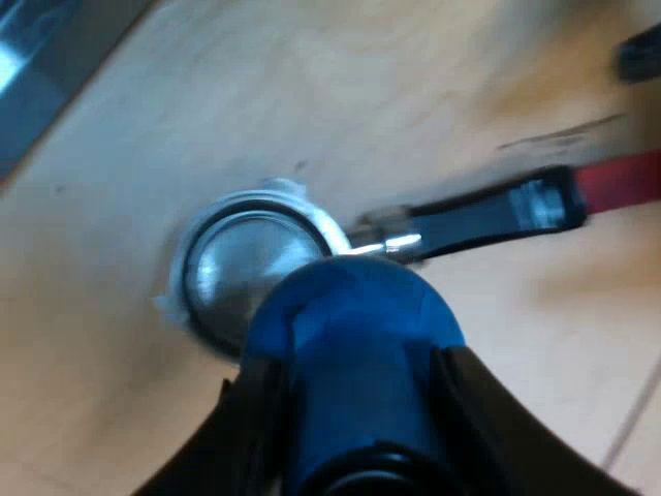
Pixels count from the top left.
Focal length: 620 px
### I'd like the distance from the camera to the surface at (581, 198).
24.9 cm

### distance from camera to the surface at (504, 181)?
27.9 cm

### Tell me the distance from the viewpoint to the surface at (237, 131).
25.3 cm

